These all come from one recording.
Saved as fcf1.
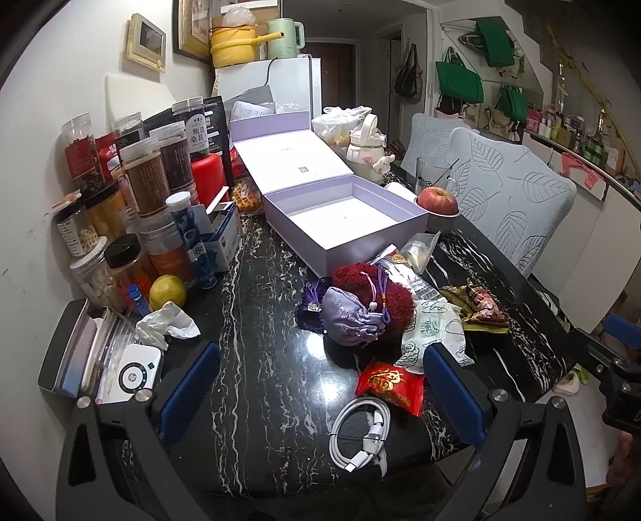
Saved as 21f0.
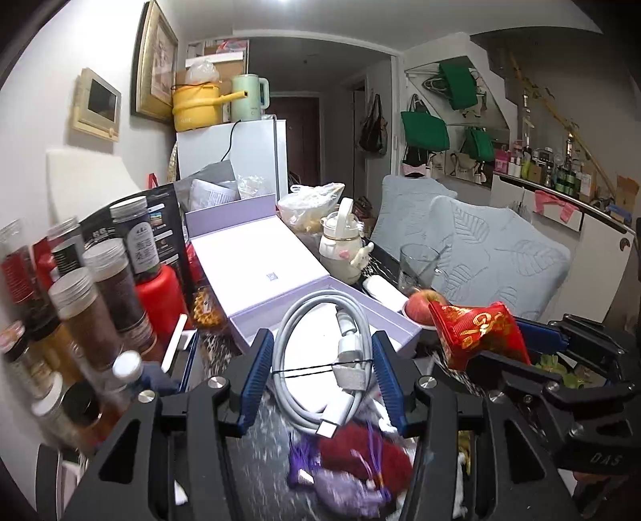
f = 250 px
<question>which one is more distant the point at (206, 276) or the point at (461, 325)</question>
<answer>the point at (206, 276)</answer>
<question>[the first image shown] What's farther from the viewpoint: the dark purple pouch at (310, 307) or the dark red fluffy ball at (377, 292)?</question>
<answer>the dark purple pouch</answer>
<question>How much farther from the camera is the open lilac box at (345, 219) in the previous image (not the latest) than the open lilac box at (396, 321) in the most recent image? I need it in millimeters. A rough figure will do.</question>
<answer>90 millimeters</answer>
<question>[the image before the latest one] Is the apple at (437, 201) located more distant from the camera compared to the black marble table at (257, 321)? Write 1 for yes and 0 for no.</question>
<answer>1</answer>
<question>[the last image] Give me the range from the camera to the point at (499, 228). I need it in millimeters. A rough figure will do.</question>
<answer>508 millimeters</answer>
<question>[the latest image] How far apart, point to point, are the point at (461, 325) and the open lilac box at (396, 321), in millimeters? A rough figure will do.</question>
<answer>289 millimeters</answer>
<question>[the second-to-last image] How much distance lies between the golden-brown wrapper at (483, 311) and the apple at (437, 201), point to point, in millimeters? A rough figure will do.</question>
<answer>233 millimeters</answer>
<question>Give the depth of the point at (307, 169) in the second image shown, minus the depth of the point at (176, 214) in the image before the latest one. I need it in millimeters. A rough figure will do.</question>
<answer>3557 millimeters</answer>
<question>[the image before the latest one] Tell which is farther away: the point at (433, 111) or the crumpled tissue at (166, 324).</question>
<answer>the point at (433, 111)</answer>
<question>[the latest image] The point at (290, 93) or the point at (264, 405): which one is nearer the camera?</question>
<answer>the point at (264, 405)</answer>
